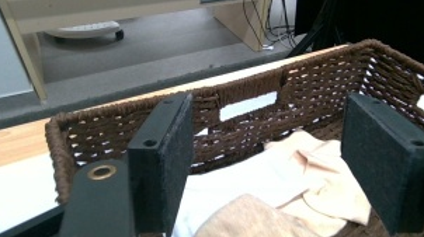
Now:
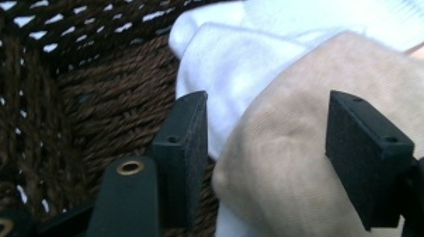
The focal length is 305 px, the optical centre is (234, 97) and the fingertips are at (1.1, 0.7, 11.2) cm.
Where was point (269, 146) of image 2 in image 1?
out of view
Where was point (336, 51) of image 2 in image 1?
[240, 202]
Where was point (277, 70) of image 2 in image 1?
[213, 211]
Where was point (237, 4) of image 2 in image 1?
[196, 176]
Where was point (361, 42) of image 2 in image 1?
[251, 199]
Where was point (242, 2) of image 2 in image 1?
[199, 175]
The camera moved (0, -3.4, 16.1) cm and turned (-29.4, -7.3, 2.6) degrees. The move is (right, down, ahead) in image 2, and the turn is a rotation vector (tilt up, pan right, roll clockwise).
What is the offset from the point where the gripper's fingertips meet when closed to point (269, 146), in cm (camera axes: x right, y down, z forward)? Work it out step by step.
Match in image 1: out of view, so can't triangulate
Depth by eye ~ 11.2 cm
Right of the camera = (x - centre x) * depth / focal length = (269 - 234) * 11.2 / 305 = 1.3 cm
Down from the camera = (y - centre y) * depth / focal length = (146 - 97) * 11.2 / 305 = 1.8 cm
Offset = (right, down, depth) - fingertips = (1.3, 1.8, 11.2) - (1.1, 0.7, 11.2) = (0.2, 1.1, 0.0) cm
Would the fingertips close on that exact spot? maybe
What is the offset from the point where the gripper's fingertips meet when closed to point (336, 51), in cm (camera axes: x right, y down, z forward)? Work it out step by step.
Match in image 1: (240, 202)
Lens distortion: small
Without the rotation = (240, 202) rotated by (29.4, 7.3, -2.6) degrees = (280, 40)
Parallax in x = 280 - 336 = -56 px
Pixels from centre = 280 - 234 = 46 px
Depth = (focal length * move right - pixels from centre * move ahead) / parallax = (305 * 0 - 46 * 16.1) / (-56) = (0 - 740.6) / (-56) = -740.6 / (-56) = 13.2 cm
Right of the camera = (x - centre x) * depth / focal length = (336 - 234) * 13.2 / 305 = 4.4 cm
Down from the camera = (y - centre y) * depth / focal length = (51 - 97) * 13.2 / 305 = -2.0 cm
Offset = (right, down, depth) - fingertips = (4.4, -2.0, 13.2) - (1.1, 0.7, 11.2) = (3.3, -2.7, 2.0) cm
Would the fingertips close on that exact spot? no
